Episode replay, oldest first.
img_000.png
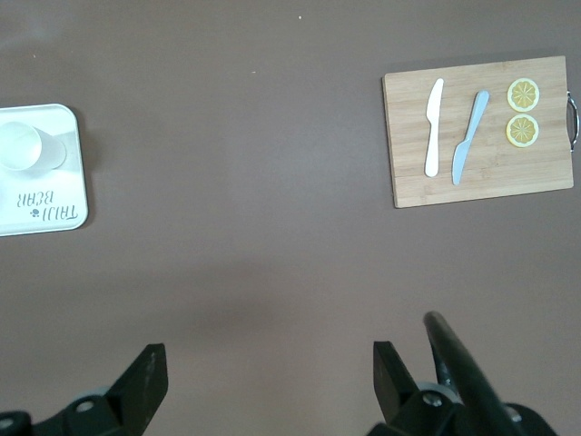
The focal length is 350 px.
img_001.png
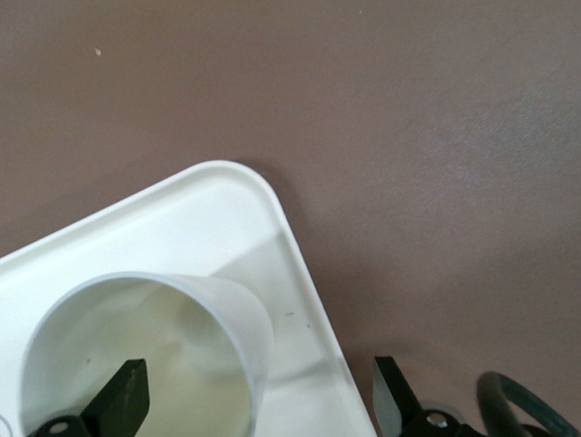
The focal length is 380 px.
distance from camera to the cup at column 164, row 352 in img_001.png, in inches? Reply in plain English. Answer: It's roughly 7.4 inches from the lens.
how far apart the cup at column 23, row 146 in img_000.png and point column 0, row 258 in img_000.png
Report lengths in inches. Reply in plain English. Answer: Around 8.4 inches.
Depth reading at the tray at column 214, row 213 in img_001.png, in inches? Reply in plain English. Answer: 7.7 inches, roughly.
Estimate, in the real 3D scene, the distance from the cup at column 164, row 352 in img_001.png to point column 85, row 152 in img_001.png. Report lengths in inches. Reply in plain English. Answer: It's about 4.7 inches.
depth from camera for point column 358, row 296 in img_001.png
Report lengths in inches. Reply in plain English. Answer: Approximately 7.4 inches.
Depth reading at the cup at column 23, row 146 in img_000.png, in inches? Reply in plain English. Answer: Close to 22.4 inches.
